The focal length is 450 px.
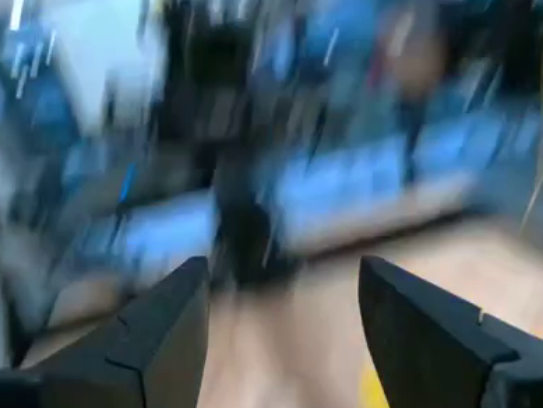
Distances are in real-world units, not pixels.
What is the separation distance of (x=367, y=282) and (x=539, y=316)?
0.462 m

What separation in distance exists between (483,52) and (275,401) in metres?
2.178

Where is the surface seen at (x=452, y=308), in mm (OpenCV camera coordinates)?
(30, 17, 77)

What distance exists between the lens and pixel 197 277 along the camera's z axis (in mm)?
89

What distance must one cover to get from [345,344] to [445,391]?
17.84 inches

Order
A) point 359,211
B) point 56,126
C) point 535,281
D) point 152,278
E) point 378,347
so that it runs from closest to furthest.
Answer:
point 378,347, point 535,281, point 152,278, point 359,211, point 56,126

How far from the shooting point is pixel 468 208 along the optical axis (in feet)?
2.283

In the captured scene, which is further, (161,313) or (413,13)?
(413,13)

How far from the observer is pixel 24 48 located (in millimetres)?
2927

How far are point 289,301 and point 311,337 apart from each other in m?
0.084

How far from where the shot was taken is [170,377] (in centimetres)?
7.0

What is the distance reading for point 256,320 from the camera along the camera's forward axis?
57.8 cm

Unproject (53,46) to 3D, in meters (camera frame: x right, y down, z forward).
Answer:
(-1.473, -1.063, 2.933)

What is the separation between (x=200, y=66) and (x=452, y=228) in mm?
458

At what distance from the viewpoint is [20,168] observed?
251.0cm

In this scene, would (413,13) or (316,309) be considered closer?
(316,309)

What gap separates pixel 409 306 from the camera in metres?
0.080

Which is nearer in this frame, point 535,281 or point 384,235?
point 535,281

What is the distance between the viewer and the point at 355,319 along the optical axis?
535 millimetres

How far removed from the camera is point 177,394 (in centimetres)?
7.5

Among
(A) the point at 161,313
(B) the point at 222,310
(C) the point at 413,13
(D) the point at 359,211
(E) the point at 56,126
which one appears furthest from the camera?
(E) the point at 56,126

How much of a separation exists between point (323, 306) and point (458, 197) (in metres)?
0.305

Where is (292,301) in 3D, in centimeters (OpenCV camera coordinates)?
(2.7, 12.8, 59.9)
